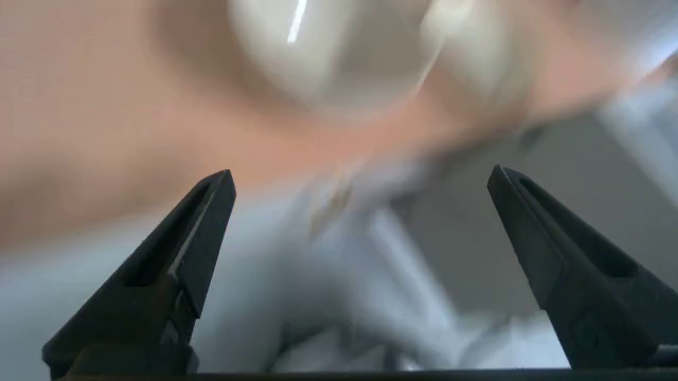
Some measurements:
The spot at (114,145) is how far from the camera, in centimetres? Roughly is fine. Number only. 20
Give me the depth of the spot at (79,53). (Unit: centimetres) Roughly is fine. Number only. 20
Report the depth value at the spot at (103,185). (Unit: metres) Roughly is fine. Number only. 0.19
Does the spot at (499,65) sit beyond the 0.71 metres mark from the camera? no
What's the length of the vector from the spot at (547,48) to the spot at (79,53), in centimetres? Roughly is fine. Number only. 45
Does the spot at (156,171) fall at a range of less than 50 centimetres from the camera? yes
